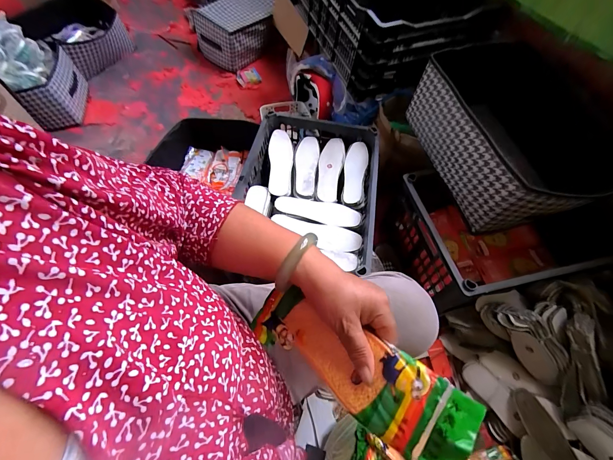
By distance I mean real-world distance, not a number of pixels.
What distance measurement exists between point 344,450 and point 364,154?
2.407 feet

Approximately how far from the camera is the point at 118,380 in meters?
0.163

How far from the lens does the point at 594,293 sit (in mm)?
753

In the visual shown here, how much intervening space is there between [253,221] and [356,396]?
8.24 inches

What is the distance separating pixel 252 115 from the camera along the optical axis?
1267 millimetres

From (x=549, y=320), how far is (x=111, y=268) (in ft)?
2.789

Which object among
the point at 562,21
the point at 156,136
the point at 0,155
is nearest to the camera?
the point at 0,155

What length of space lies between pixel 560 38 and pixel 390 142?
43.2 centimetres

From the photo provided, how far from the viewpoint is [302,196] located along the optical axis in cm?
77.8

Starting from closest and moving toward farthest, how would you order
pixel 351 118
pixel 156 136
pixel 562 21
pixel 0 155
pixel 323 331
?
1. pixel 0 155
2. pixel 323 331
3. pixel 562 21
4. pixel 351 118
5. pixel 156 136

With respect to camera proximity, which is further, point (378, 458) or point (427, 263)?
point (427, 263)

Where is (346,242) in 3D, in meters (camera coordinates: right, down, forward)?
(0.100, 0.031, 0.725)

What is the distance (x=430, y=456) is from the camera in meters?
0.240

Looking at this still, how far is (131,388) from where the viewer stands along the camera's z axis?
165 millimetres

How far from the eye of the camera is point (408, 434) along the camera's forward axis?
0.246 metres

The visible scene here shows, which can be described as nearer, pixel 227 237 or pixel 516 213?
pixel 227 237

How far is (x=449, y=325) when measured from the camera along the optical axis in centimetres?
77.2

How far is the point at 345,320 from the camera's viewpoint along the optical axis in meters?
0.271

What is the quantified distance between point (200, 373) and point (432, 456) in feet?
0.667

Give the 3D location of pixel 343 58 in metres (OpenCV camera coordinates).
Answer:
(0.118, -0.546, 0.915)

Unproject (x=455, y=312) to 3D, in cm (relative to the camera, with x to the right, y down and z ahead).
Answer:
(40.7, 22.7, 78.6)

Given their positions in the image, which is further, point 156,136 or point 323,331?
point 156,136

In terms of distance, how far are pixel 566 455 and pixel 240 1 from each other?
208.7 centimetres
